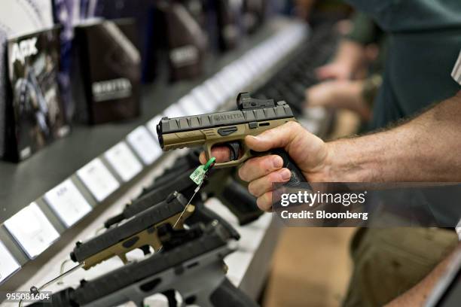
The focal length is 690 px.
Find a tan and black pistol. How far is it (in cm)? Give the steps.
Pixel: (230, 132)
Edges: (157, 132), (295, 120)
Apparent size = √((295 - 157)² + (132 - 120)²) = 139 px
Actual size ≈ 17.6 cm
Distance = focal length × actual size / apparent size = 690 × 17.6 / 139 = 87.4 cm
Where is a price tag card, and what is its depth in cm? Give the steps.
Pixel: (32, 230)
Edges: (17, 212), (46, 248)
Apparent size = √((46 - 17)² + (248 - 212)²) = 46 px
Actual size ≈ 6.3 cm
Distance = focal length × actual size / apparent size = 690 × 6.3 / 46 = 94.5 cm
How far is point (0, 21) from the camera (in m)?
1.019
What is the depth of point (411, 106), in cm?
119.6
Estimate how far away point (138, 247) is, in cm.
85.4
